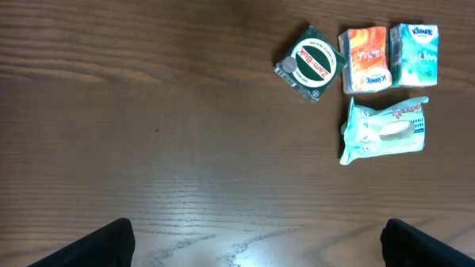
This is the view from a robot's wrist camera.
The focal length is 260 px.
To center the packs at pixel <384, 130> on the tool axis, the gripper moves 15.1 cm to the right and 4.7 cm down.
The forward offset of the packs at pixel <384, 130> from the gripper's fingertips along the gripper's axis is 20.7 cm.
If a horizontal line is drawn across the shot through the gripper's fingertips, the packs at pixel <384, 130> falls above it.
